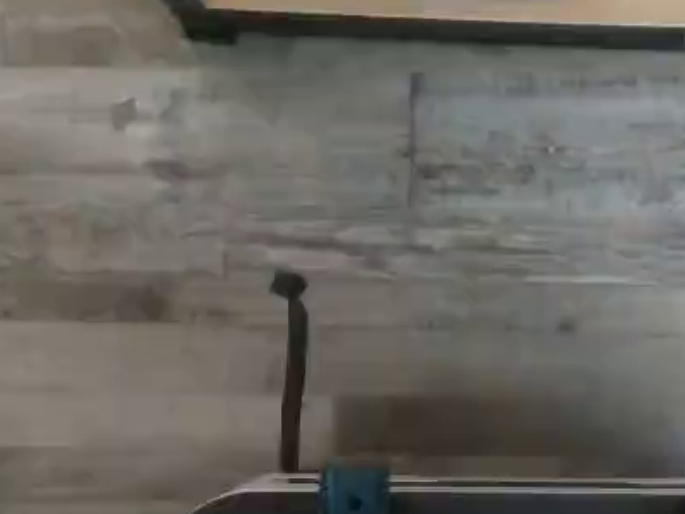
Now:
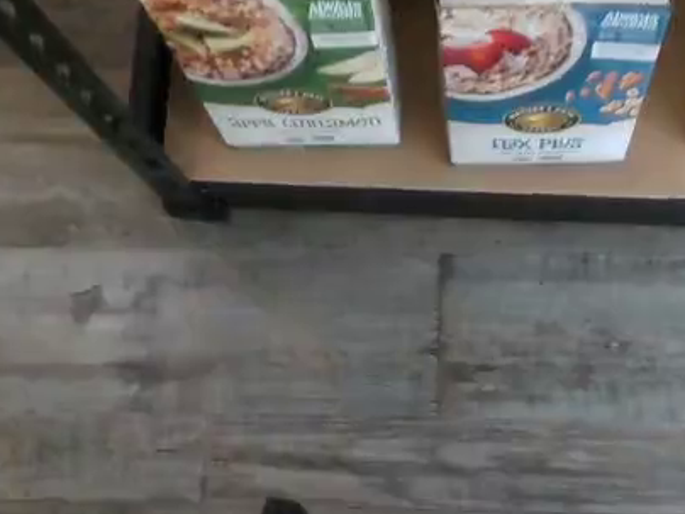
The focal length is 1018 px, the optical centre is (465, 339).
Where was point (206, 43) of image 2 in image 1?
out of view
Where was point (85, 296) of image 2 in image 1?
[122, 107]
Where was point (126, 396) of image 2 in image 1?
[159, 190]
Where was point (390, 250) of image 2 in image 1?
[370, 70]
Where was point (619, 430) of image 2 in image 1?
[554, 217]
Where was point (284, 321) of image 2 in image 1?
[284, 129]
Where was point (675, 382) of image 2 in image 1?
[600, 179]
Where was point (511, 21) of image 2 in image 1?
out of view
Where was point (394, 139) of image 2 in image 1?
out of view
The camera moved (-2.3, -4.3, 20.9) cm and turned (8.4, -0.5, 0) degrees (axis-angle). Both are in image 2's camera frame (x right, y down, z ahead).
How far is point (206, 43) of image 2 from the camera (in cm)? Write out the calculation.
Same point in image 1: out of view, so can't triangulate
Depth ≈ 59.0 cm
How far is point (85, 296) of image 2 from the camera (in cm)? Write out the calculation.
Same point in image 1: (122, 107)
Lens distortion: small
With the camera's turn undone = (122, 107) rotated by (-8.4, 0.5, 0) degrees = (139, 260)
Parallax in x = 139 − 85 = 54 px
Pixels from centre = 139 − 465 = -326 px
Depth = (focal length × move right − pixels from centre × move ahead) / parallax = (1018 × (-2.3) − (-326) × 20.9) / 54 = (-2341.4 − (-6813.4)) / 54 = 4472 / 54 = 82.8 cm
